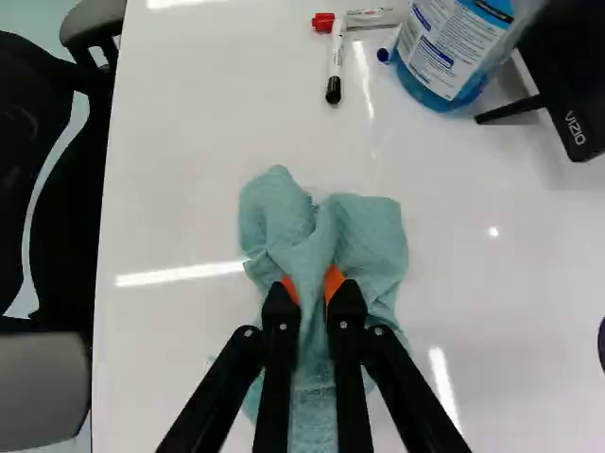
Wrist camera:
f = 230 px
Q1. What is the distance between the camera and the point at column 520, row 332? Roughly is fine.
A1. 20 centimeters.

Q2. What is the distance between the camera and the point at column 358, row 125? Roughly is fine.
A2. 26 centimeters.

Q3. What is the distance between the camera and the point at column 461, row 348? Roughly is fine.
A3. 20 centimeters.

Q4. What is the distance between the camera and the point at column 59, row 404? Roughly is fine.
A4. 18 centimeters.

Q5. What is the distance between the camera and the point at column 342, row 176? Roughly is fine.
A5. 24 centimeters.

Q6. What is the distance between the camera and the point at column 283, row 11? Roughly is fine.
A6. 30 centimeters.

